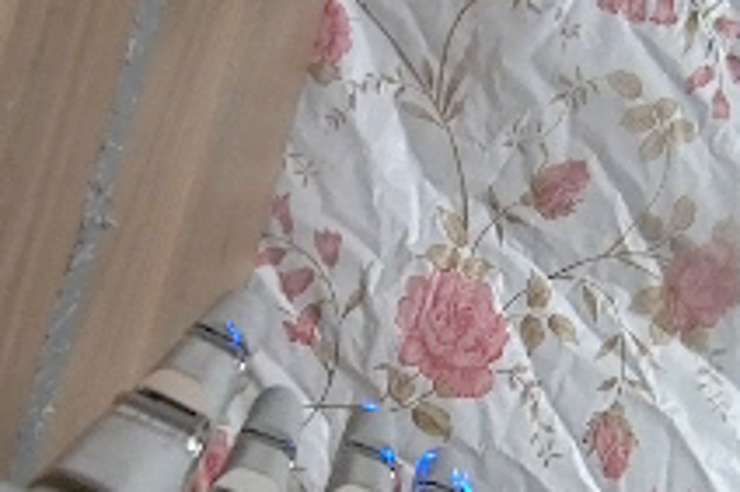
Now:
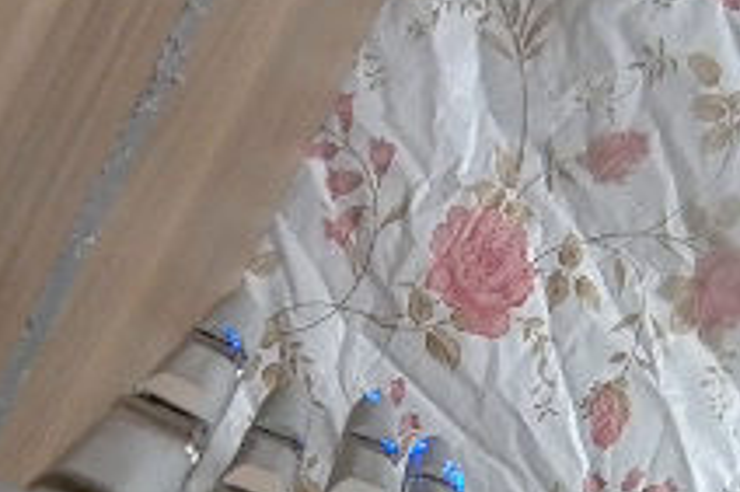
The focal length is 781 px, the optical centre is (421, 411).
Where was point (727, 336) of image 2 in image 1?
[710, 335]
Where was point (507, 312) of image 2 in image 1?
[488, 367]
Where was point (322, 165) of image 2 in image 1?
[272, 271]
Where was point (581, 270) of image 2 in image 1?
[551, 307]
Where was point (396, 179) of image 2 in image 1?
[348, 266]
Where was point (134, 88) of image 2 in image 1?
[64, 243]
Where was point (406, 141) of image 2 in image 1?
[350, 226]
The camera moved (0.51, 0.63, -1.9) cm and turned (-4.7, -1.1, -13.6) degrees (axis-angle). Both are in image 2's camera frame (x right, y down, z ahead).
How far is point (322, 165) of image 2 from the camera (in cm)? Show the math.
Same point in image 1: (272, 271)
Lens distortion: small, but non-square pixels can throw off triangulation
Depth ≈ 53.7 cm
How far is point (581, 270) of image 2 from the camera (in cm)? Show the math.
Same point in image 1: (551, 307)
Lens distortion: small, but non-square pixels can throw off triangulation
Depth ≈ 55.0 cm
